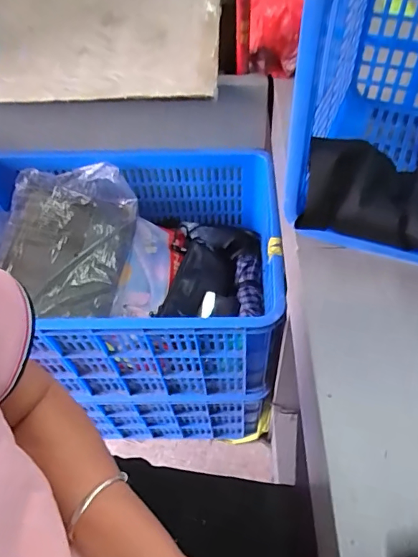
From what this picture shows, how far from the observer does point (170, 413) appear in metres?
1.00

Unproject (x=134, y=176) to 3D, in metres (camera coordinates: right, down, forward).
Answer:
(-0.154, -0.212, 0.926)

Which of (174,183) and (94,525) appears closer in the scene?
(94,525)

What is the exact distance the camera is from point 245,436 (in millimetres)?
1096

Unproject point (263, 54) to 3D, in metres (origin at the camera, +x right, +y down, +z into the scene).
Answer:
(0.095, -0.386, 0.764)

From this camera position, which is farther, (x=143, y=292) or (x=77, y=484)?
(x=143, y=292)

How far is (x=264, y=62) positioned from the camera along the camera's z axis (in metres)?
0.77

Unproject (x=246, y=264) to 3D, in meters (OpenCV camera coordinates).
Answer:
(0.082, -0.029, 0.952)

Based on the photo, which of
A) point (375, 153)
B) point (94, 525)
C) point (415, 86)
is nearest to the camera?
point (94, 525)

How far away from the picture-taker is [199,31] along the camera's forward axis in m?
0.87

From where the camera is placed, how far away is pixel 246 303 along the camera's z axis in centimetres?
88.2

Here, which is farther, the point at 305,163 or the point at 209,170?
the point at 209,170

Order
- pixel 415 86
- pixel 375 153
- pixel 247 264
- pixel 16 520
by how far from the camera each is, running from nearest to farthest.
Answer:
pixel 16 520 → pixel 375 153 → pixel 415 86 → pixel 247 264

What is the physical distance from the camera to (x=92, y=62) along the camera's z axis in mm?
818

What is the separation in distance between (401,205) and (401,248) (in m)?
0.05

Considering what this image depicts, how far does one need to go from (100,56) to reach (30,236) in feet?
1.17

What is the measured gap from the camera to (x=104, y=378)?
0.85 m

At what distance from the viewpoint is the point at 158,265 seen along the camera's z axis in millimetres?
927

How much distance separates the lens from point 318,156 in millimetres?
498

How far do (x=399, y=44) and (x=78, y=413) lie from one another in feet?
2.10

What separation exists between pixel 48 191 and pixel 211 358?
0.47m

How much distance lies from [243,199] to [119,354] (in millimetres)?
439

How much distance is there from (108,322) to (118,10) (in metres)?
0.66
